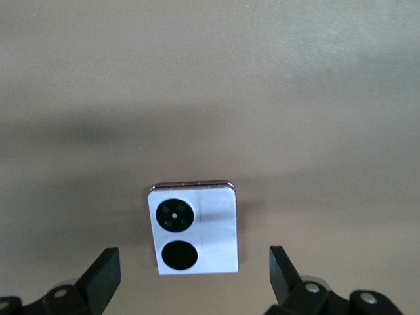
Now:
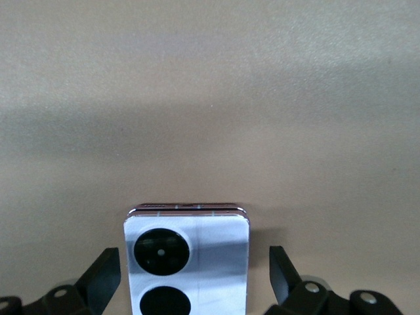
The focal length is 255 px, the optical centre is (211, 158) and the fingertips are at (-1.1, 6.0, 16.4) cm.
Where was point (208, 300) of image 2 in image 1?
[210, 250]
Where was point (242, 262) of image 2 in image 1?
[232, 222]
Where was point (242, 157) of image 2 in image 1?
[229, 146]
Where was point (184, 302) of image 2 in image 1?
[193, 251]
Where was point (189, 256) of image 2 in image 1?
[194, 218]
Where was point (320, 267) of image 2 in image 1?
[293, 225]
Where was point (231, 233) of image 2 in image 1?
[223, 201]
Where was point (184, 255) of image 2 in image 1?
[190, 216]
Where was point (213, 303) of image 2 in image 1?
[213, 252]
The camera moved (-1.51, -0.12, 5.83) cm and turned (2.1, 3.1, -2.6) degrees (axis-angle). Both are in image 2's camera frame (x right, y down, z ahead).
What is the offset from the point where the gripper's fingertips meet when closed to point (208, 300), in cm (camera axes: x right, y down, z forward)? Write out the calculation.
Match in image 1: (210, 250)
Lens distortion: small
Corrected for the turn = (210, 250) rotated by (-2.1, -3.1, 2.6) degrees = (192, 260)
Shift in y = 260 − 300 = -40 px
Pixels from centre = 260 − 158 = 102 px
Depth = (focal length × move down − pixels from centre × move ahead) ÷ shift = (255 × (-0.12) − 102 × 5.83) ÷ (-40) = (-30.6 − 594.66) ÷ (-40) = -625.26 ÷ (-40) = 15.6 cm
Right of the camera ≈ -0.2 cm
Down from the camera ≈ 8.8 cm
From the fingertips = (right, down, depth) − fingertips = (-0.2, 8.8, 15.6) − (-1.1, 6.0, 16.4) = (0.9, 2.8, -0.8) cm
Is that point where the fingertips would close? no
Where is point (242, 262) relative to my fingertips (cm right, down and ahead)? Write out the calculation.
Match in image 1: (232, 222)
Lens distortion: small
Corrected for the turn = (232, 222) rotated by (-2.1, -3.1, 2.6) degrees = (215, 232)
Shift in y = 232 − 262 = -30 px
Pixels from centre = 232 − 158 = 74 px
Depth = (focal length × move down − pixels from centre × move ahead) ÷ shift = (255 × (-0.12) − 74 × 5.83) ÷ (-30) = (-30.6 − 431.42) ÷ (-30) = -462.02 ÷ (-30) = 15.4 cm
Right of the camera = (x − centre x) × depth ÷ focal length = (242 − 211) × 15.4 ÷ 255 = 1.9 cm
Down from the camera = (y − centre y) × depth ÷ focal length = (262 − 158) × 15.4 ÷ 255 = 6.3 cm
From the fingertips = (right, down, depth) − fingertips = (1.9, 6.3, 15.4) − (-1.1, 6.0, 16.4) = (3.0, 0.3, -1.0) cm
Is that point where the fingertips would close? maybe
